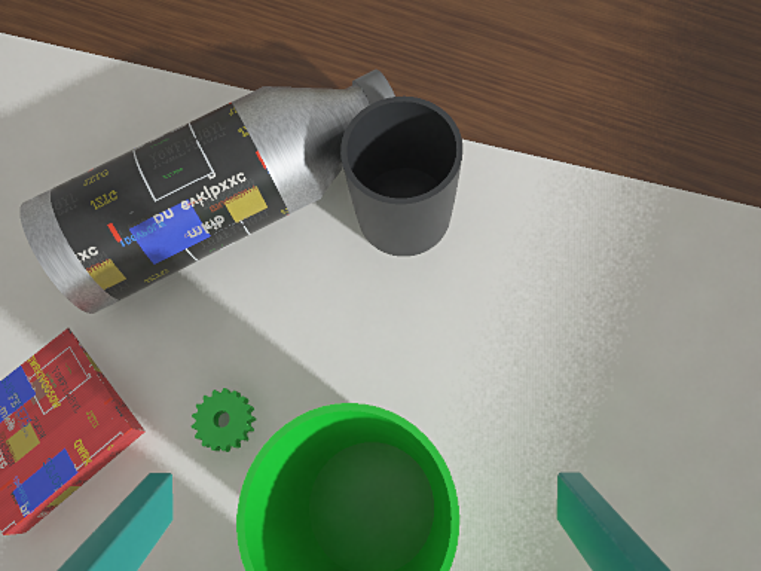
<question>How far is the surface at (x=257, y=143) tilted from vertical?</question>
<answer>About 71°.</answer>
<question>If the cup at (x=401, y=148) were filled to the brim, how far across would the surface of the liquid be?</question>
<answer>About 0.048 metres.</answer>
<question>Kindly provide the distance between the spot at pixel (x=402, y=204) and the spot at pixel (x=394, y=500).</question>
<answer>About 0.137 metres.</answer>
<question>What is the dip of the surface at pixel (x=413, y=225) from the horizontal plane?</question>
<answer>About 89°.</answer>
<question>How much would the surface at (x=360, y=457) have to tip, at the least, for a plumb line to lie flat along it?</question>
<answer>About 90°.</answer>
